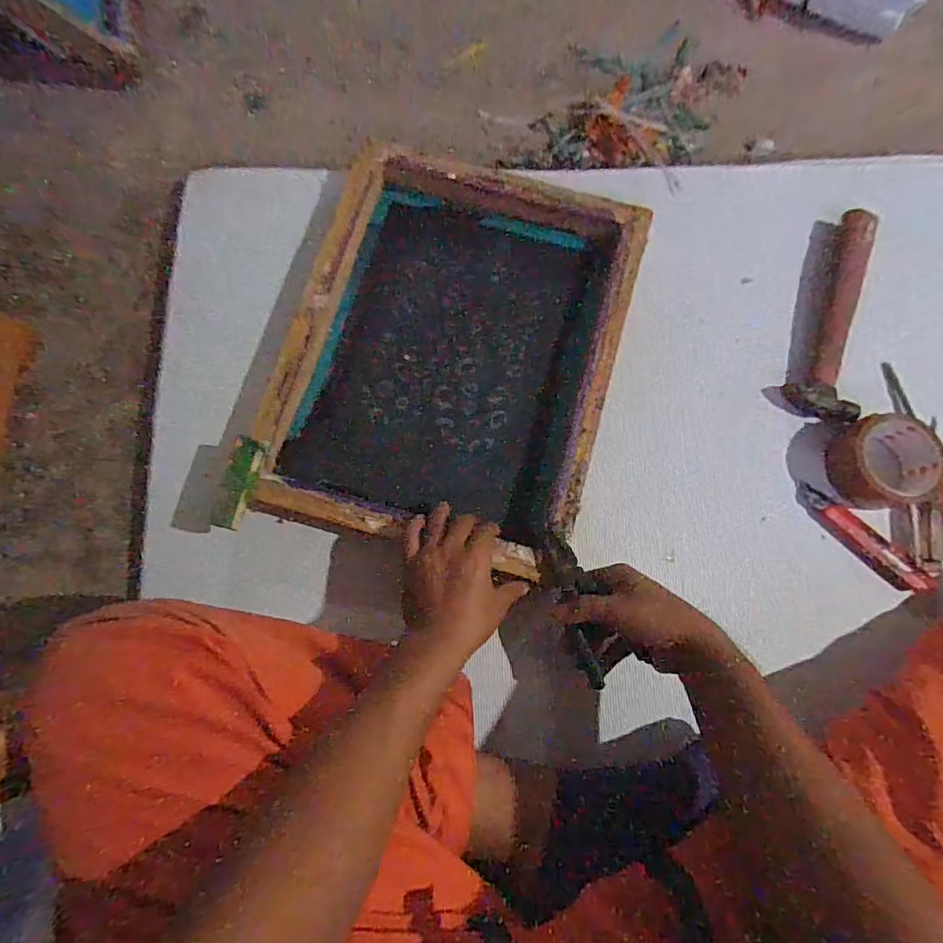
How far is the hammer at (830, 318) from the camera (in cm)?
61.8
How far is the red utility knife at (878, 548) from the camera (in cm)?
57.3
